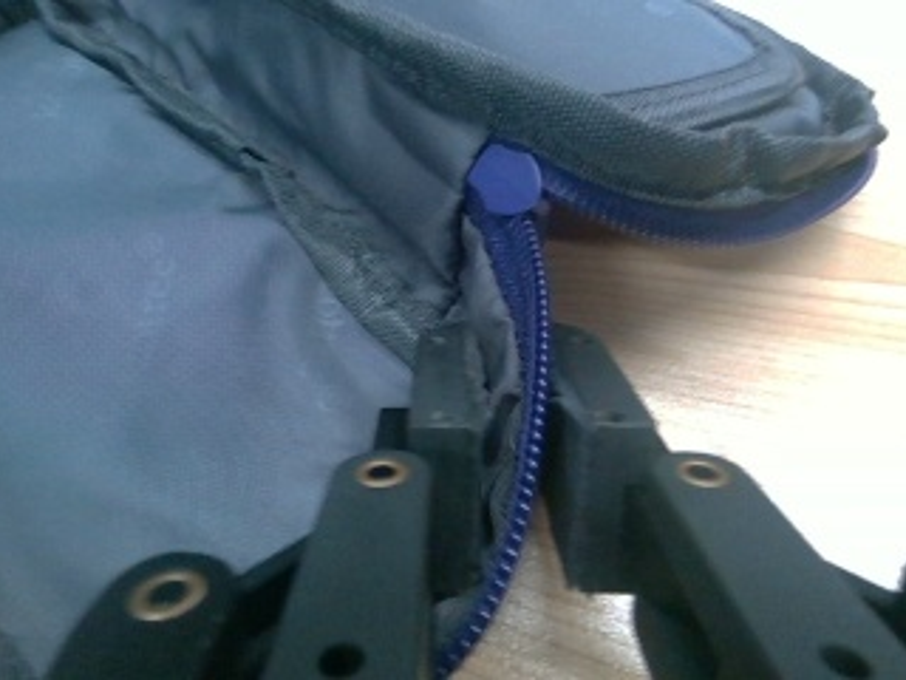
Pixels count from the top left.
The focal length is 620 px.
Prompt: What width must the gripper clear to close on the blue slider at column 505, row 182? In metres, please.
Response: I'd estimate 0.01 metres.

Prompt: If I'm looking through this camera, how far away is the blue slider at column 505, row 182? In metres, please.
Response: About 0.09 metres from the camera.

